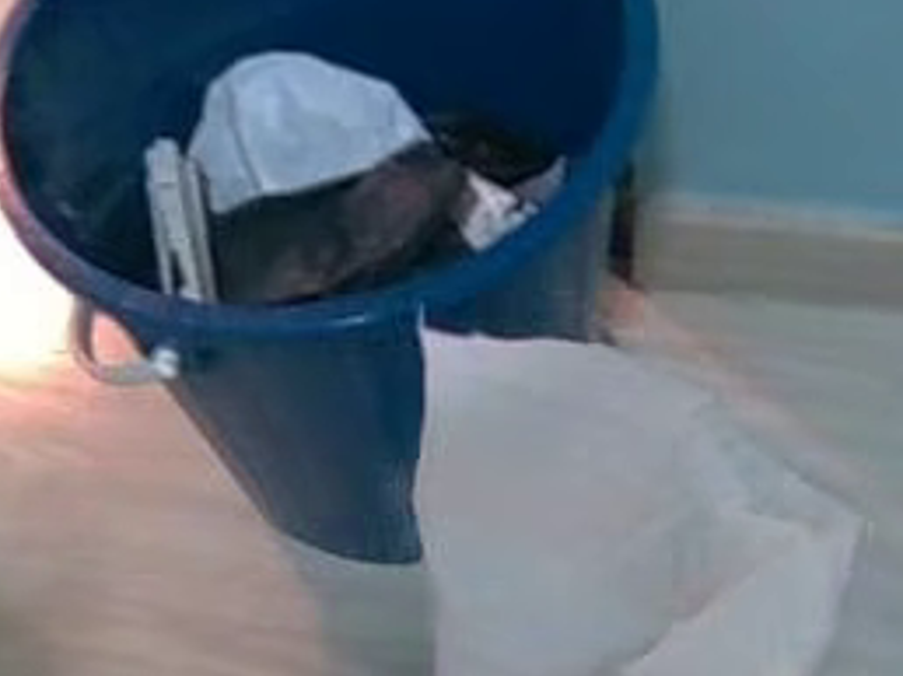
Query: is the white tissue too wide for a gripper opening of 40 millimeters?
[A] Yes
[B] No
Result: [A]
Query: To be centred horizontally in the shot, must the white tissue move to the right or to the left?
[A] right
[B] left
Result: [A]
